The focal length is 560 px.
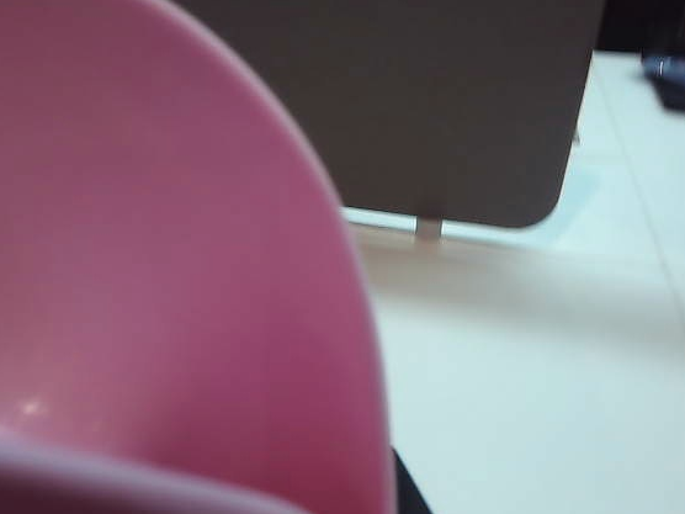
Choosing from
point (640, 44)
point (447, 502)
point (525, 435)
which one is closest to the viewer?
point (447, 502)

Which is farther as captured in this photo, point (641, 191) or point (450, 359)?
point (641, 191)

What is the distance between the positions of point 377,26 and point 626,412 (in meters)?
0.314

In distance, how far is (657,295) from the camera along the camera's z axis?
1.457ft

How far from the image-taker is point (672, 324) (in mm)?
416

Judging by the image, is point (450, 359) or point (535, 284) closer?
point (450, 359)

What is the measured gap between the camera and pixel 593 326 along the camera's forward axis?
414mm

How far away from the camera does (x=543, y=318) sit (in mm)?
420

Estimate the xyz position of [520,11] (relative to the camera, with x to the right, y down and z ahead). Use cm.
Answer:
(12.4, -17.0, 38.7)

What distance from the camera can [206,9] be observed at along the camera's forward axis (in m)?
0.439

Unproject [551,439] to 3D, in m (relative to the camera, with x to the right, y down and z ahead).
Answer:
(0.123, 0.108, 0.330)

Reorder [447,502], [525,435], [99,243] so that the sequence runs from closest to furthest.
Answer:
[99,243] → [447,502] → [525,435]

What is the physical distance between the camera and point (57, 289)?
10.6cm

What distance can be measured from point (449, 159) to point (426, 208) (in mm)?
51

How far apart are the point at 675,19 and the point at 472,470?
7.983 feet

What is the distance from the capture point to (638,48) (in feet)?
7.303

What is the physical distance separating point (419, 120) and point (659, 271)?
0.242 metres

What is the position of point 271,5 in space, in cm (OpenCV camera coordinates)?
(-5.4, -19.0, 42.6)

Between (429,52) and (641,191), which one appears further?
(641,191)

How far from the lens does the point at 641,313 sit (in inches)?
16.78

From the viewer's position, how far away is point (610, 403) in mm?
353

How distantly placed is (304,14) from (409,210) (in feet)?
0.595
